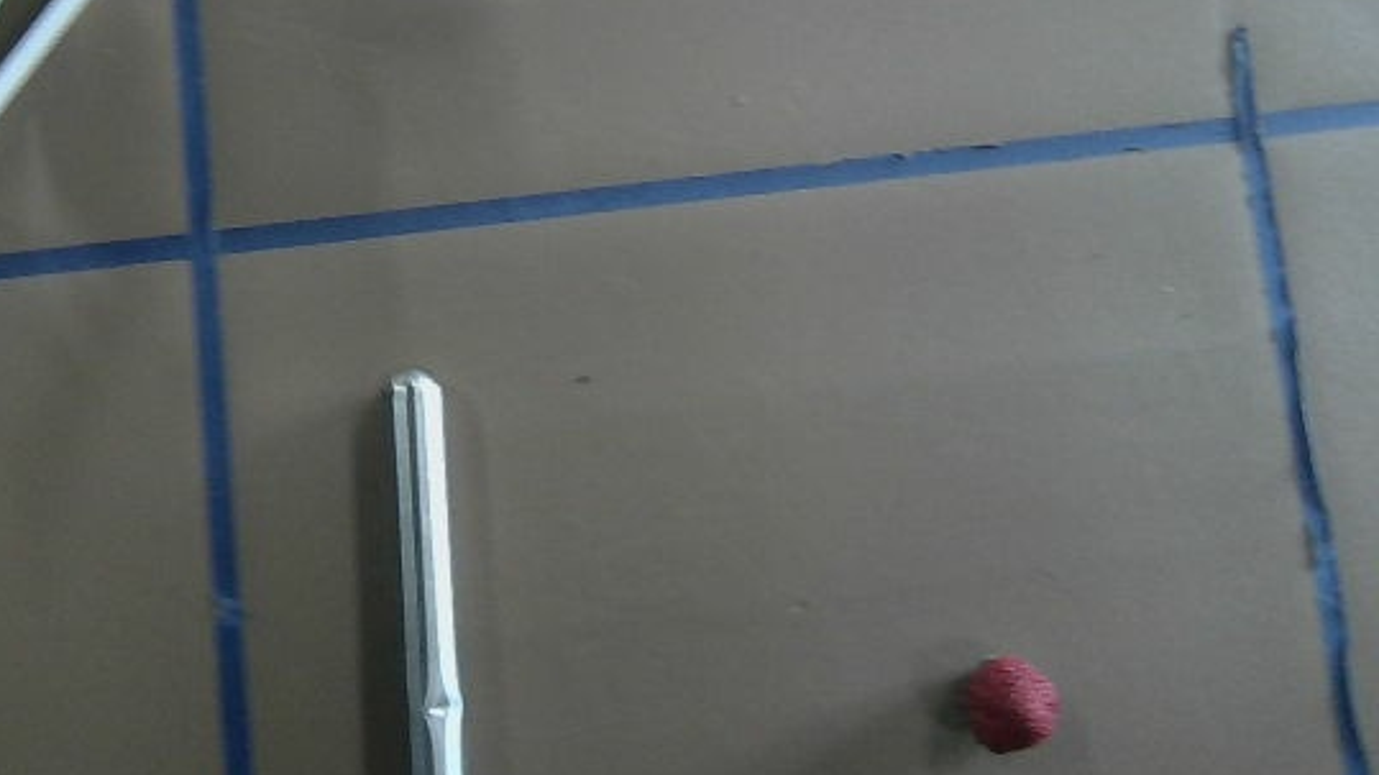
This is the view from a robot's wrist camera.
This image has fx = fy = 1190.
the red strawberry at pixel (1011, 702) camera range ... 402mm
width of the red strawberry at pixel (1011, 702) ... 31mm
